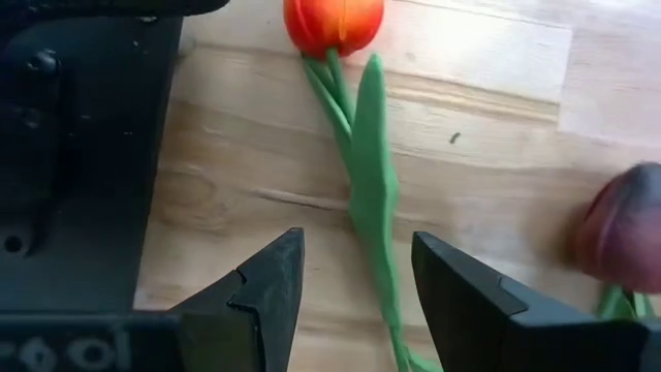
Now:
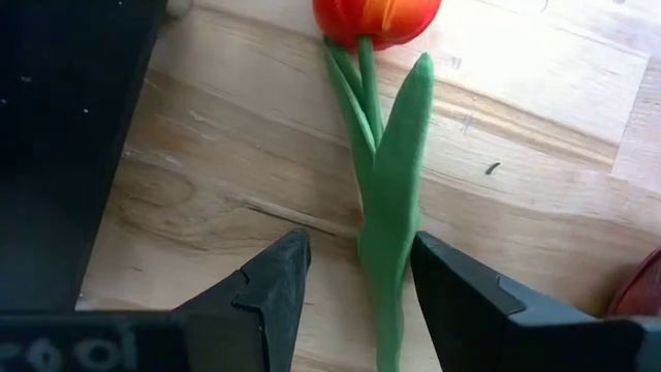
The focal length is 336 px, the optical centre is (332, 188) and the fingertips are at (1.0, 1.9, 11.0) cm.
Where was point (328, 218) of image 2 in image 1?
[325, 196]
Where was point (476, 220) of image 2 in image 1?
[449, 182]
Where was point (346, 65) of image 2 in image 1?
[321, 73]
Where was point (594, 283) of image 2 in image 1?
[557, 222]
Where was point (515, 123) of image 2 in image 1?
[468, 98]
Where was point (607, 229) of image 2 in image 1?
[562, 176]
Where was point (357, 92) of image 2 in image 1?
[333, 93]
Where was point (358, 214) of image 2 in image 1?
[347, 190]
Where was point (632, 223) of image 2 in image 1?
[583, 168]
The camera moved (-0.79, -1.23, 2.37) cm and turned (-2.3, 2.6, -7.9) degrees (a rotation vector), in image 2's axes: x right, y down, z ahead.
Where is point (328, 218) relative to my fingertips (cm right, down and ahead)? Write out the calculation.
Same point in image 1: (325, 196)
Lens distortion: small
Without the rotation = (325, 196) rotated by (2.3, -2.6, 7.9) degrees = (310, 180)
Shift in y = 180 − 218 = -38 px
Pixels from centre = 180 − 188 = -8 px
Depth = (focal length × move down − pixels from centre × move ahead) ÷ shift = (336 × (-1.23) − (-8) × 2.37) ÷ (-38) = (-413.28 − (-18.96)) ÷ (-38) = -394.32 ÷ (-38) = 10.4 cm
Right of the camera = (x − centre x) × depth ÷ focal length = (328 − 332) × 10.4 ÷ 336 = -0.1 cm
Down from the camera = (y − centre y) × depth ÷ focal length = (218 − 188) × 10.4 ÷ 336 = 0.9 cm
From the fingertips = (right, down, depth) − fingertips = (-0.1, 0.9, 10.4) − (1.0, 1.9, 11.0) = (-1.1, -1.0, -0.6) cm
Between the fingers? maybe
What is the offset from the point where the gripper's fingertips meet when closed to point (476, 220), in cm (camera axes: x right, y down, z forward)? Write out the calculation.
Same point in image 1: (449, 182)
Lens distortion: small
Without the rotation = (449, 182) rotated by (2.3, -2.6, 7.9) degrees = (433, 184)
Shift in x = 433 − 476 = -43 px
Pixels from centre = 433 − 332 = 101 px
Depth = (focal length × move right − pixels from centre × move ahead) ÷ shift = (336 × (-0.79) − 101 × 2.37) ÷ (-43) = (-265.44 − 239.37) ÷ (-43) = -504.81 ÷ (-43) = 11.7 cm
Right of the camera = (x − centre x) × depth ÷ focal length = (476 − 332) × 11.7 ÷ 336 = 5.0 cm
Down from the camera = (y − centre y) × depth ÷ focal length = (220 − 188) × 11.7 ÷ 336 = 1.1 cm
From the fingertips = (right, down, depth) − fingertips = (5.0, 1.1, 11.7) − (1.0, 1.9, 11.0) = (4.0, -0.8, 0.7) cm
Between the fingers? maybe
